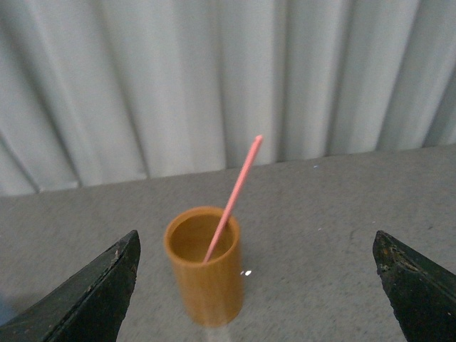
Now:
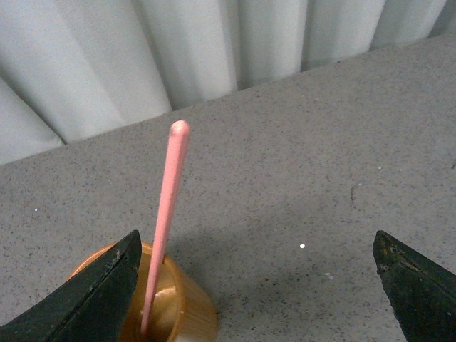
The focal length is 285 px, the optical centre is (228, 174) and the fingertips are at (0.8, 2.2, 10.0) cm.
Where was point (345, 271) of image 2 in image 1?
[341, 282]
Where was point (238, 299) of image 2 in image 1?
[260, 288]
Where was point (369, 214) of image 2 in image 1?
[363, 249]
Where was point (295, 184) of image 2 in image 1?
[310, 223]
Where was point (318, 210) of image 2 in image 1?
[325, 242]
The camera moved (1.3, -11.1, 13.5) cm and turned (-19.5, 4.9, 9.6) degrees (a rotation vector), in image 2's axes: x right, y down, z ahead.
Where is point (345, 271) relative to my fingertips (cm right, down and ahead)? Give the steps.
Match in image 1: (341, 282)
Lens distortion: small
With the camera's turn undone = (341, 282) rotated by (19.5, -4.9, -9.6) degrees = (315, 163)
Disparity in y = 163 - 271 = -108 px
Pixels from centre = 163 - 174 = -11 px
Depth = (focal length × move down - pixels from centre × move ahead) / disparity = (285 × (-11.1) - (-11) × 13.5) / (-108) = (-3163.5 - (-148.5)) / (-108) = -3015 / (-108) = 27.9 cm
Right of the camera ≈ 11.6 cm
Down from the camera ≈ 9.6 cm
From the fingertips = (right, down, depth) - fingertips = (11.6, 9.6, 27.9) - (0.8, 2.2, 10.0) = (10.8, 7.4, 17.9) cm
Would closing now pinch that exact spot? no
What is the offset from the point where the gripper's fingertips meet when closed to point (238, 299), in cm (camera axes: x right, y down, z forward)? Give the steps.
Match in image 1: (260, 288)
Lens distortion: small
With the camera's turn undone = (260, 288) rotated by (19.5, -4.9, -9.6) degrees = (243, 181)
Disparity in y = 181 - 299 = -118 px
Pixels from centre = 181 - 174 = 7 px
Depth = (focal length × move down - pixels from centre × move ahead) / disparity = (285 × (-11.1) - 7 × 13.5) / (-118) = (-3163.5 - 94.5) / (-118) = -3258 / (-118) = 27.6 cm
Right of the camera = (x - centre x) × depth / focal length = (238 - 228) × 27.6 / 285 = 1.0 cm
Down from the camera = (y - centre y) × depth / focal length = (299 - 174) × 27.6 / 285 = 12.1 cm
From the fingertips = (right, down, depth) - fingertips = (1.0, 12.1, 27.6) - (0.8, 2.2, 10.0) = (0.2, 9.9, 17.6) cm
Would closing now pinch that exact spot? no
